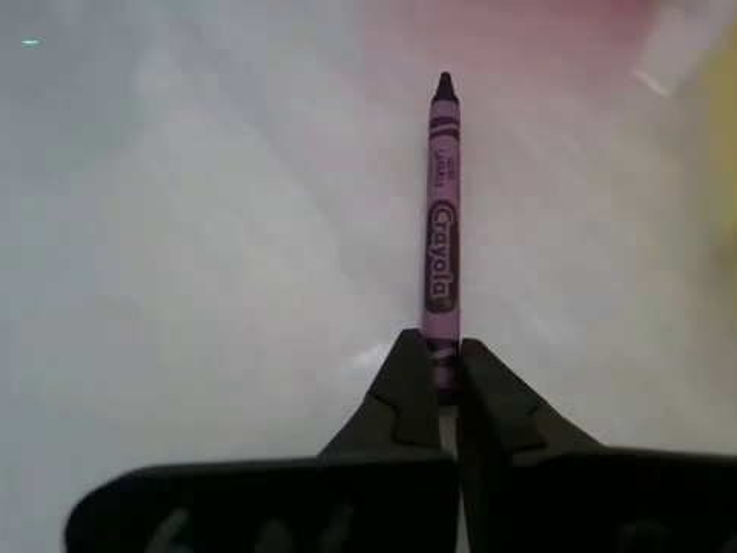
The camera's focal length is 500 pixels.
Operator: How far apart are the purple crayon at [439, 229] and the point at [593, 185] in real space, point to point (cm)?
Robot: 4.5cm.
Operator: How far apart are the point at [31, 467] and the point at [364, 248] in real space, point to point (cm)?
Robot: 7.9cm.
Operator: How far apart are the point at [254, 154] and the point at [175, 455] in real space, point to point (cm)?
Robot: 7.2cm.
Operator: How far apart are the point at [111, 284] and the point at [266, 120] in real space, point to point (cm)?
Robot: 5.5cm.
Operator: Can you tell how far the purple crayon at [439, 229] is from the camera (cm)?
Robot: 11.2cm.
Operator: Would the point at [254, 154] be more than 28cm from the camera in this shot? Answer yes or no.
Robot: No.
